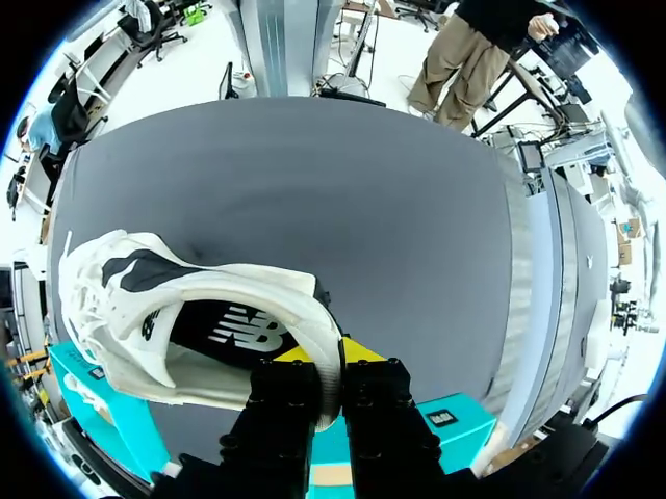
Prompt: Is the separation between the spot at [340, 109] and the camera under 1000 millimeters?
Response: Yes

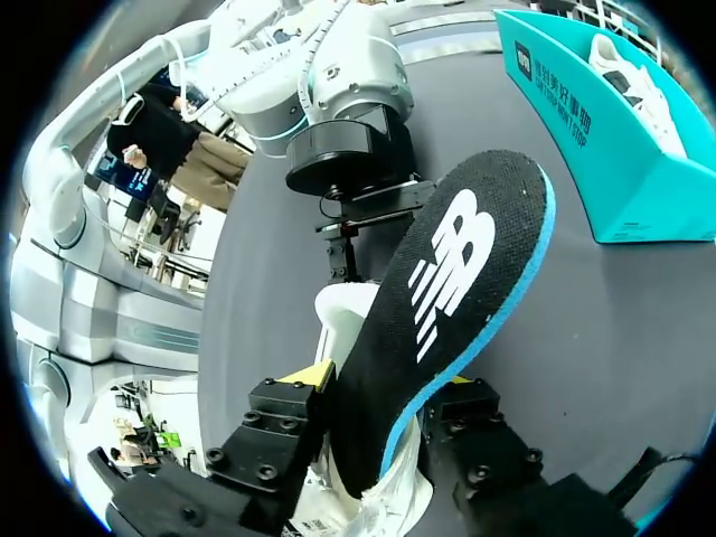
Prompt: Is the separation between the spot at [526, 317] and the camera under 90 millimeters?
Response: No

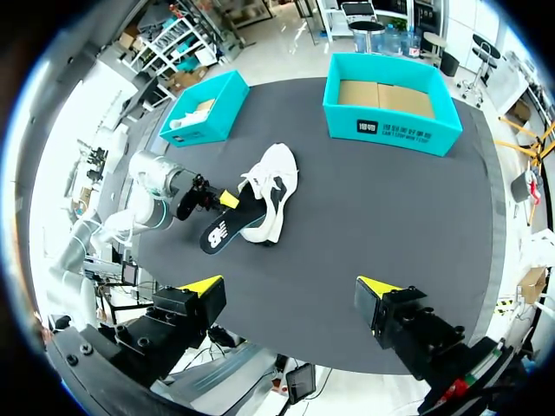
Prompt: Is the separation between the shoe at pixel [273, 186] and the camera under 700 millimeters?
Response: Yes

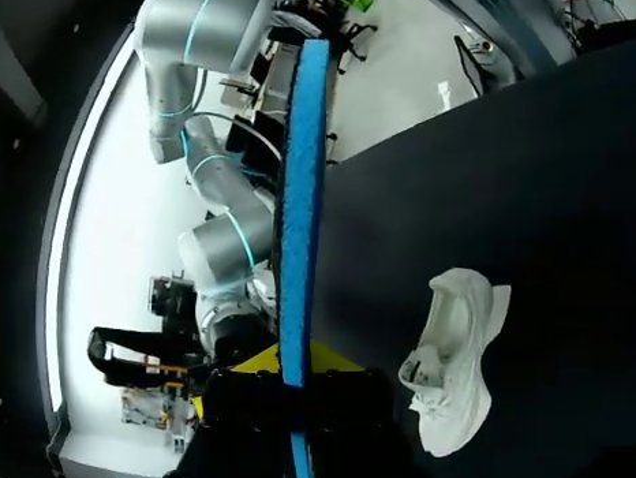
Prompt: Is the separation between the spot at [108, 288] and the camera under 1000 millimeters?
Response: No

